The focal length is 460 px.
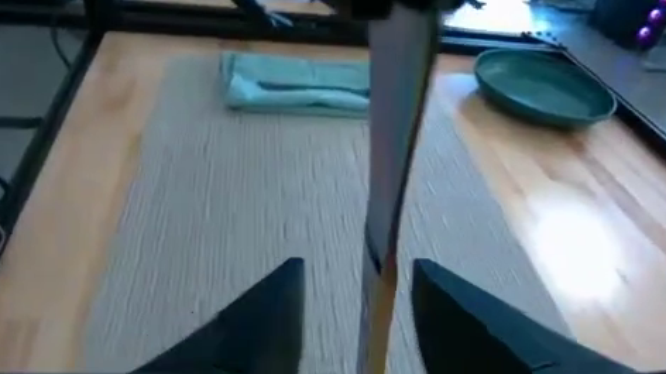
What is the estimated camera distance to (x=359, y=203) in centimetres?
44.7

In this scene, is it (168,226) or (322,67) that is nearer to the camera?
(168,226)

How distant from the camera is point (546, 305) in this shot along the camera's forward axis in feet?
1.252

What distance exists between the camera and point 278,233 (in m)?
0.401

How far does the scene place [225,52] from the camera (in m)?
0.618

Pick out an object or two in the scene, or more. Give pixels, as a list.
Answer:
- thin metal utensil [388, 120]

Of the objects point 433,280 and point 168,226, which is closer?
point 433,280

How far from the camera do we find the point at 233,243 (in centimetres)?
38.5

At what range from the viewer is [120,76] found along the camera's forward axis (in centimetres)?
56.5

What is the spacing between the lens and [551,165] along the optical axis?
21.71 inches

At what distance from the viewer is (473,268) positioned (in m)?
0.402

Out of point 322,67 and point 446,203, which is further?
point 322,67

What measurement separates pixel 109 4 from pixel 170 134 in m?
0.275

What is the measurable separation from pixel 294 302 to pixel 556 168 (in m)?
0.538

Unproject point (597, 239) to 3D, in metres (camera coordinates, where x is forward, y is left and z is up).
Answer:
(0.460, -0.266, -0.053)

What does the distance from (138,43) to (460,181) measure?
472mm

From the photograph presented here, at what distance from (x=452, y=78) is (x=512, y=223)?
0.311m

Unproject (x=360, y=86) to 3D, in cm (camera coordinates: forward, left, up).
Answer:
(60.3, -3.6, 12.9)
